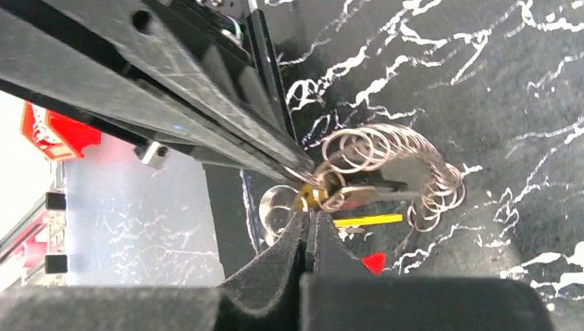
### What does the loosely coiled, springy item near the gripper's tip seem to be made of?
Metal wire, coppery in colour

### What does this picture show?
A black robotic gripper is reaching down to a loosely coiled wire and some small items, including a yellow strip and a red piece, on a dark surface with white veins.

### Compared to the point at <374, 193>, how much farther from the lens is pixel <424, 84>? Report lengths in meters.
~0.108m

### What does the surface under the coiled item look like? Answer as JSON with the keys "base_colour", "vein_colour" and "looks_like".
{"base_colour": "dark grey", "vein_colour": "white", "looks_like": "marble"}

